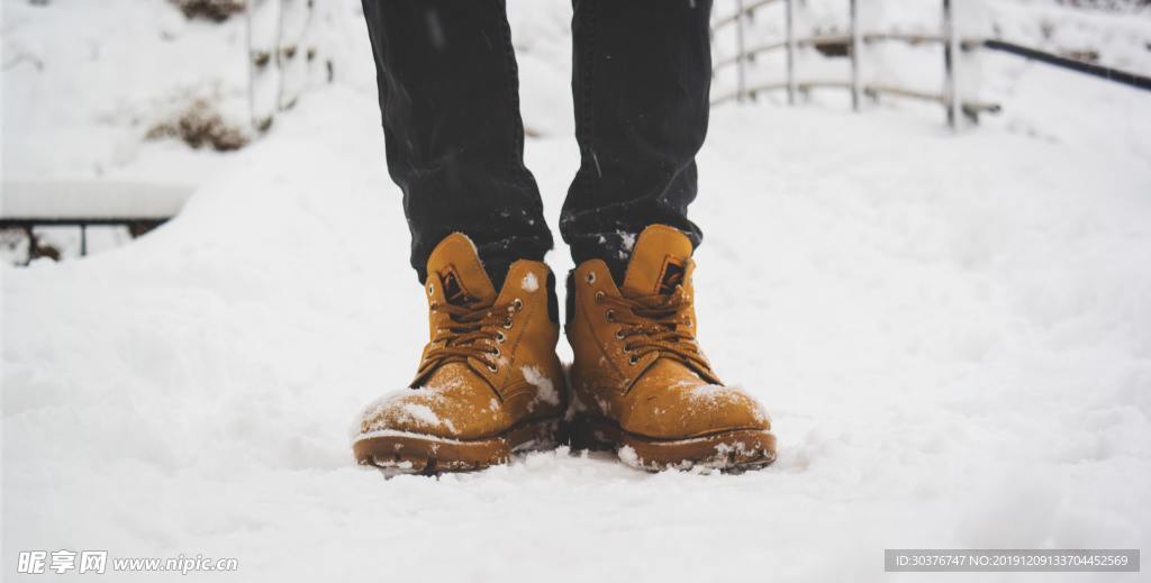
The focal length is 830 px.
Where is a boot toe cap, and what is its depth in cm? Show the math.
Position in the image: (691, 410)
Opposite edges: (621, 417), (764, 410)
Apparent span = √((764 − 621)² + (417 − 410)²) = 143 px
True span ≈ 11.8 cm
Depth = focal length × true span ÷ apparent span = 830 × 11.8 ÷ 143 = 68.5 cm
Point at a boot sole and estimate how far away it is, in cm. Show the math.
Position in the image: (676, 449)
Opposite edges: (568, 436), (775, 454)
Apparent span = √((775 − 568)² + (454 − 436)²) = 208 px
True span ≈ 16.9 cm
Depth = focal length × true span ÷ apparent span = 830 × 16.9 ÷ 208 = 67.4 cm
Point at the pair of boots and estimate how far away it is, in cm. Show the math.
Position in the image: (528, 384)
Opposite edges: (366, 408), (746, 394)
Apparent span = √((746 − 366)² + (408 − 394)²) = 380 px
True span ≈ 34.0 cm
Depth = focal length × true span ÷ apparent span = 830 × 34.0 ÷ 380 = 74.3 cm
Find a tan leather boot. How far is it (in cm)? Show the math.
Position in the image: (654, 369)
Opposite edges: (598, 260), (703, 465)
Apparent span = √((703 − 598)² + (465 − 260)²) = 230 px
True span ≈ 20.6 cm
Depth = focal length × true span ÷ apparent span = 830 × 20.6 ÷ 230 = 74.3 cm
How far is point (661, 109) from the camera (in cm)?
73.0
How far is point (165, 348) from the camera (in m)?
0.979
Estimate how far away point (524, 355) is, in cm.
76.5
